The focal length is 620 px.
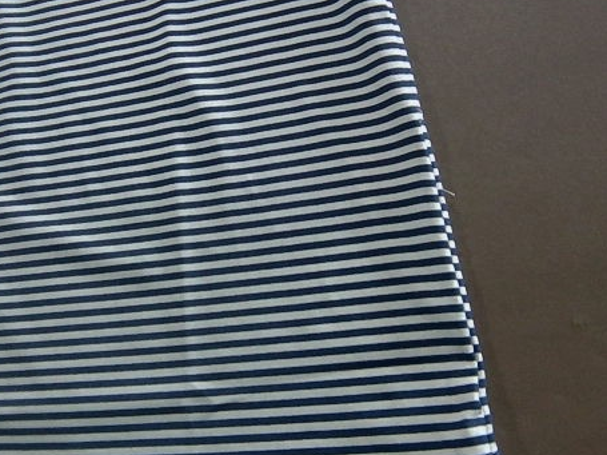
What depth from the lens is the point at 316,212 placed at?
0.27 meters

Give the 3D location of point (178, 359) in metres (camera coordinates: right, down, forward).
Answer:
(-0.054, 0.057, 0.268)

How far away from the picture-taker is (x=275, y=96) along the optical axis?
28.4cm

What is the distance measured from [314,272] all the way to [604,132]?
13.1 cm

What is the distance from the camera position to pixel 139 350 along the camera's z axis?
10.73 inches

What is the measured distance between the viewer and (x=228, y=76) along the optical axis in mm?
291

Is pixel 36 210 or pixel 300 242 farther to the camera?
pixel 36 210

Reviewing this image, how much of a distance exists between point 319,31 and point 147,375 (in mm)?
174

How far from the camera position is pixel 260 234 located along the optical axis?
0.890 feet

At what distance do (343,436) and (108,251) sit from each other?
0.13 meters

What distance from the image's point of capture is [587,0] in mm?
264

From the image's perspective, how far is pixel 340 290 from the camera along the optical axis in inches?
10.19

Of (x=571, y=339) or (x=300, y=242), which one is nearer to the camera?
(x=571, y=339)

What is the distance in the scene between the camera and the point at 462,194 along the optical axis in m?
0.26

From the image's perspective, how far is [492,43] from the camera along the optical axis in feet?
0.88

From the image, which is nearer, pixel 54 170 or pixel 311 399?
pixel 311 399

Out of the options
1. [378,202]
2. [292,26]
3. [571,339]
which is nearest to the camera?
[571,339]

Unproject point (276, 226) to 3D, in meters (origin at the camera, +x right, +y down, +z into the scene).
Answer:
(-0.012, -0.001, 0.270)

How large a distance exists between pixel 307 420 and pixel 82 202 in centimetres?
14.7

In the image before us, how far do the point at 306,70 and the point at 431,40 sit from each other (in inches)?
2.28

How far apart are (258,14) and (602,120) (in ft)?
0.53

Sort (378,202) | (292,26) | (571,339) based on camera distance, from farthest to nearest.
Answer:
(292,26)
(378,202)
(571,339)

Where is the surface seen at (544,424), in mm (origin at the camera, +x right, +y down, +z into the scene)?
(90, 73, 237)
